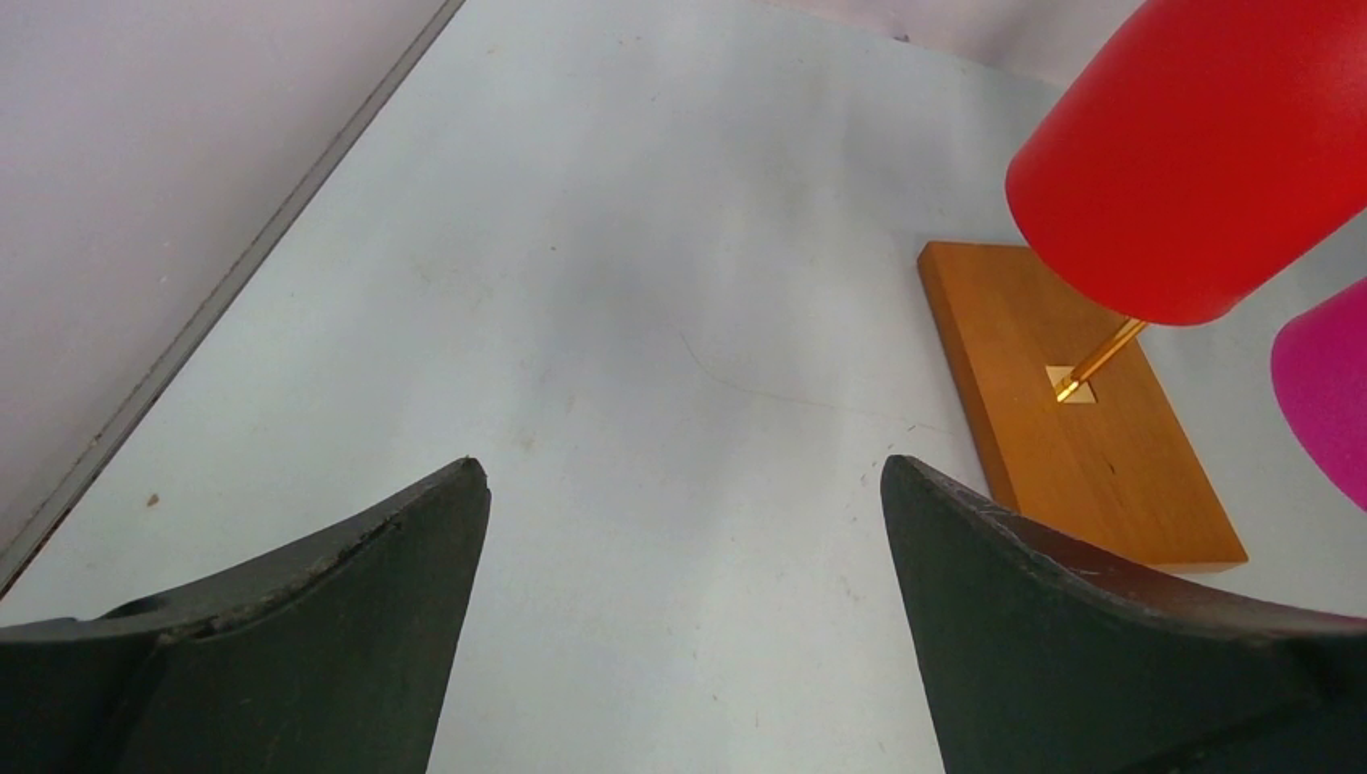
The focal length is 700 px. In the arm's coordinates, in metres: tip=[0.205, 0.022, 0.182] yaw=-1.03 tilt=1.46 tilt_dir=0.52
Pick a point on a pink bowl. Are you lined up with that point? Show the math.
Pink bowl: pixel (1322, 339)
Where the gripper would land if lowered straight down: (623, 653)
Error right in the image ≈ 0.177 m
Error up in the image ≈ 0.046 m
Image right, in the arm's axes = (cos(yaw), sin(yaw)) = (cos(-1.03), sin(-1.03)) = (0.515, -0.857)
Image up, in the arm's axes = (-sin(yaw), cos(yaw)) = (0.857, 0.515)
Move = error right · image right + error up · image up = 0.177 · (0.515, -0.857) + 0.046 · (0.857, 0.515) = (0.131, -0.128) m
Goal = tip + move = (0.205, 0.022) + (0.131, -0.128) = (0.336, -0.106) m
Length of the move = √(0.131² + (-0.128)²) = 0.183 m
Lined up (within 0.02 m)? 0.183 ≥ 0.02, so no
